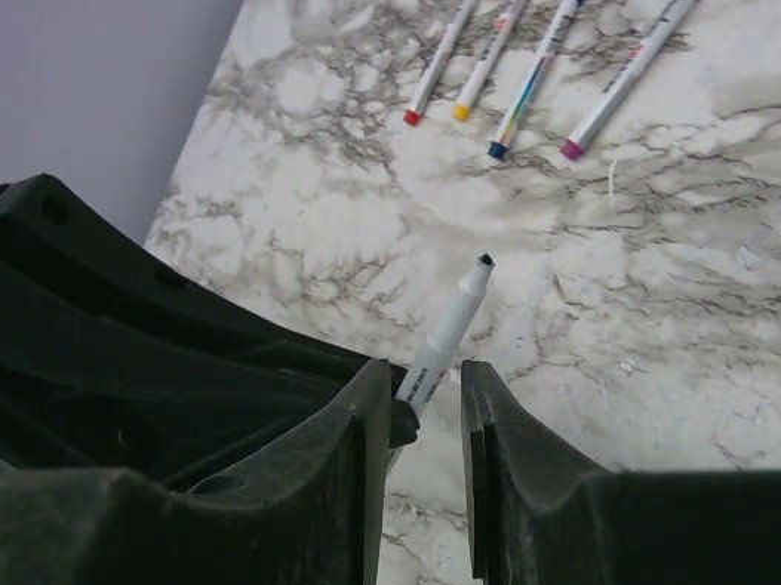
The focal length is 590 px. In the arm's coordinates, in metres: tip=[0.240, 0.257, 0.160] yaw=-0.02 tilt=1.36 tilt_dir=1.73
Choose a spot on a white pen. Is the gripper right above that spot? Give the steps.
White pen: pixel (436, 356)
Going straight down, the gripper lands at: (640, 443)
Gap right in the picture ~ -0.005 m
Gap up in the picture ~ 0.008 m
Picture right, in the arm's axes = (cos(yaw), sin(yaw)) = (cos(-0.02), sin(-0.02)) = (1.000, -0.020)
Picture up, in the arm's axes = (-sin(yaw), cos(yaw)) = (0.020, 1.000)
Move = gap right * picture right + gap up * picture up = -0.005 * (1.000, -0.020) + 0.008 * (0.020, 1.000) = (-0.005, 0.008) m
Goal = tip + move = (0.240, 0.257) + (-0.005, 0.008) = (0.235, 0.265) m
Length of the move = sqrt((-0.005)**2 + 0.008**2) = 0.009 m
Lined up (within 0.02 m)? 0.009 < 0.02, so yes
